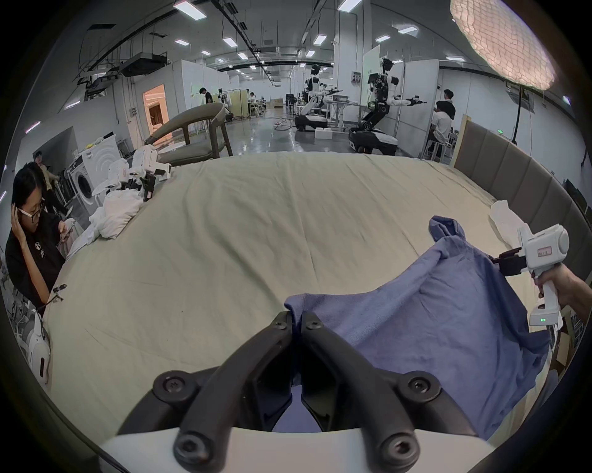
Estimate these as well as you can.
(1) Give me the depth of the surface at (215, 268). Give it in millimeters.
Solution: roughly 265 millimeters
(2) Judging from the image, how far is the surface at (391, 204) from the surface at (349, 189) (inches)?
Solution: roughly 4.8 inches
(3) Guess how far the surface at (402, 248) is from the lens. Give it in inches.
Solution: roughly 11.7 inches
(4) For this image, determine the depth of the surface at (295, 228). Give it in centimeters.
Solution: roughly 33.6 centimeters
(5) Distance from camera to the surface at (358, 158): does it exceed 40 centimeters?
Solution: yes
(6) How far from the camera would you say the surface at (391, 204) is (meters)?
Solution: roughly 0.407 meters
